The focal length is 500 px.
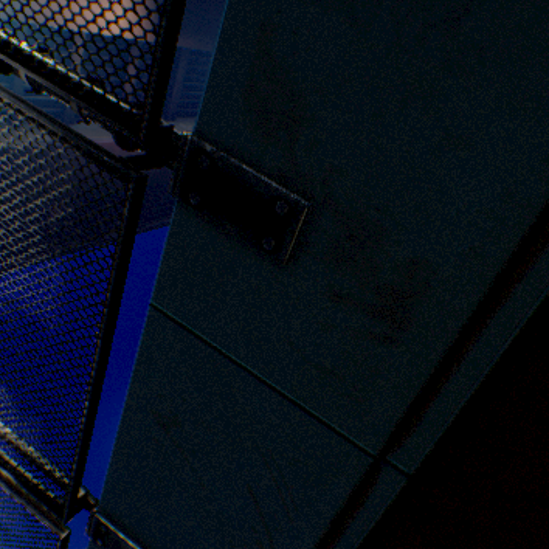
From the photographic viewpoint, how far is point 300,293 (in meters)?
1.97

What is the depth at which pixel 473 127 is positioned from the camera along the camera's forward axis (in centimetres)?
149

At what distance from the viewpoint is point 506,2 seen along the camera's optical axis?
4.48 ft

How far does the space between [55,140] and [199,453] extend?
161cm

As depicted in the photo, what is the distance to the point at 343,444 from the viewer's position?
2066mm

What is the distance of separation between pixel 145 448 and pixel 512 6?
102 inches

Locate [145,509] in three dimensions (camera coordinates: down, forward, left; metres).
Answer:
(1.41, 2.93, 0.76)

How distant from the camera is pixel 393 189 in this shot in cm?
166

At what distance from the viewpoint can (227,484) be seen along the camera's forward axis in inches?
98.9

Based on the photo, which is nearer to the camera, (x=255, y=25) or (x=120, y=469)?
(x=255, y=25)

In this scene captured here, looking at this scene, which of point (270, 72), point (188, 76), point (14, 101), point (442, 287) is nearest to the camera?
point (442, 287)

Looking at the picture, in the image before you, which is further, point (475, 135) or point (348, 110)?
point (348, 110)

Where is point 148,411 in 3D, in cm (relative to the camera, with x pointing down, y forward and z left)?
(74, 265, 65)

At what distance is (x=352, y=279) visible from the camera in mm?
1832

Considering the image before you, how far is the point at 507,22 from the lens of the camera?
1.38 m

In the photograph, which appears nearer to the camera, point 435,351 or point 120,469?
point 435,351

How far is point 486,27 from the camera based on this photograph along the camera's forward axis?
1.41 m

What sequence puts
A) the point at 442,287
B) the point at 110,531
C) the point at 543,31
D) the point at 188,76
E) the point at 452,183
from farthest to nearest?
the point at 188,76, the point at 110,531, the point at 442,287, the point at 452,183, the point at 543,31

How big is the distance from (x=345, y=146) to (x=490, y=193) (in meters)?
0.51

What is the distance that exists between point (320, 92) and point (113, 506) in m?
2.73

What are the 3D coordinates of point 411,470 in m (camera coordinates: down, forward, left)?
(0.82, 1.96, -0.58)

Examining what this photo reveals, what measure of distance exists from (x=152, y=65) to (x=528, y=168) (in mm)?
1316

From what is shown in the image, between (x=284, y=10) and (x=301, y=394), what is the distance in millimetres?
1443
